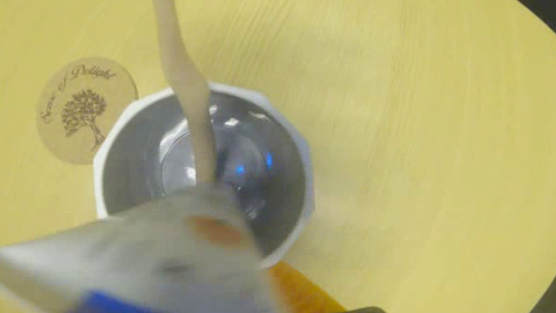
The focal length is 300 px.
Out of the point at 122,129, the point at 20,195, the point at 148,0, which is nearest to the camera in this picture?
the point at 122,129

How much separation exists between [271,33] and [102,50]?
0.470ft

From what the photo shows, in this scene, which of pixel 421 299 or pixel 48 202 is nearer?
pixel 48 202

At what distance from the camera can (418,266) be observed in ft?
0.695

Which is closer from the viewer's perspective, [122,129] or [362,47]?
[122,129]

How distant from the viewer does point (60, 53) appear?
0.191m

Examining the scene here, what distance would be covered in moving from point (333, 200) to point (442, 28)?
224mm

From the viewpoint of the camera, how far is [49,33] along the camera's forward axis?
0.191 meters

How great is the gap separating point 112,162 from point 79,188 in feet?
0.422

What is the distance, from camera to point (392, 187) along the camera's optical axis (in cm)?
21.5

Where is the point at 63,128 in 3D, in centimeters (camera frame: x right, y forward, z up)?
(-16.6, 18.5, 2.1)

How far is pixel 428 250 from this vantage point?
0.214 m

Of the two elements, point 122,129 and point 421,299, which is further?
point 421,299

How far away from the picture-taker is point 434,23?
0.242m

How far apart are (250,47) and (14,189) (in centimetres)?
24.4

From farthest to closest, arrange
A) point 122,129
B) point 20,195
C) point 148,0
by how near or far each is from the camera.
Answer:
1. point 148,0
2. point 20,195
3. point 122,129

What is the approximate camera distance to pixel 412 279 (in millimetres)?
210

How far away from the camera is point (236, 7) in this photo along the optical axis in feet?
0.711

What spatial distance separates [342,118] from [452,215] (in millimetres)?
140

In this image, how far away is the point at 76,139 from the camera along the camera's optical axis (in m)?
0.186

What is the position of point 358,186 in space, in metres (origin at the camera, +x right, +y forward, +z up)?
(0.060, 0.211, -0.026)

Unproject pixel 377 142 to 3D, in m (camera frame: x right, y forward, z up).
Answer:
(0.077, 0.217, 0.010)

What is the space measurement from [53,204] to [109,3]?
8.30 inches
